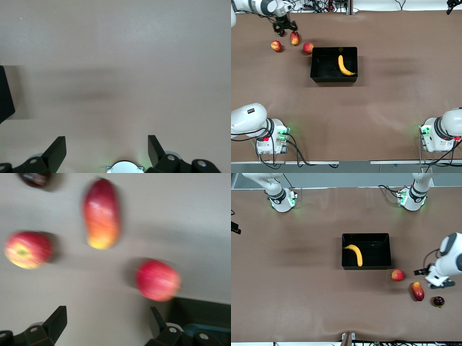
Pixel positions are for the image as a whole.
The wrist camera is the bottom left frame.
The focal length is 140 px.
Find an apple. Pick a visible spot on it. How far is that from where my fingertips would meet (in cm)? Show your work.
Where the fingertips would meet: at (107, 313), depth ≈ 16.4 cm
Apple: at (26, 250), depth ≈ 24.6 cm
Forward = object depth - fingertip depth = 24.6 - 16.4 = 8.2 cm
Right of the fingertips ≈ -14.9 cm
Down from the fingertips ≈ -8.1 cm
Distance = sqrt(forward^2 + right^2 + down^2) = sqrt(8.2^2 + (-14.9)^2 + (-8.1)^2) = 18.8 cm
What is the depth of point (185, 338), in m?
0.10
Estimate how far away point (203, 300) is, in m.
0.33
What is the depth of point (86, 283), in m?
0.33
